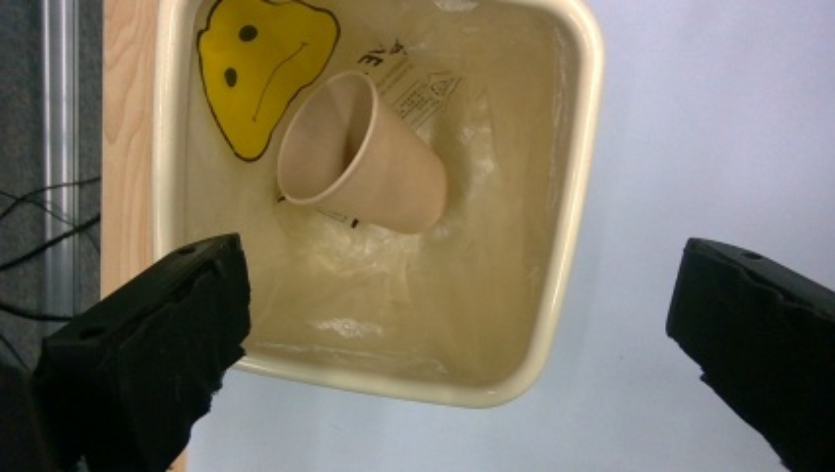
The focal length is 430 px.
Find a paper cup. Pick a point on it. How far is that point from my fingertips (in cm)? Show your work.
Where the fingertips would meet: at (456, 260), depth ≈ 11.2 cm
Paper cup: at (363, 158), depth ≈ 19.7 cm
Ahead = object depth - fingertip depth = 19.7 - 11.2 = 8.5 cm
Right of the fingertips ≈ -3.5 cm
Down from the fingertips ≈ -4.2 cm
Straight-line distance = sqrt(ahead^2 + right^2 + down^2) = sqrt(8.5^2 + (-3.5)^2 + (-4.2)^2) = 10.1 cm
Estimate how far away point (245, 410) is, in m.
0.345
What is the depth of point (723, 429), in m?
0.305
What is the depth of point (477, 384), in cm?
16.7
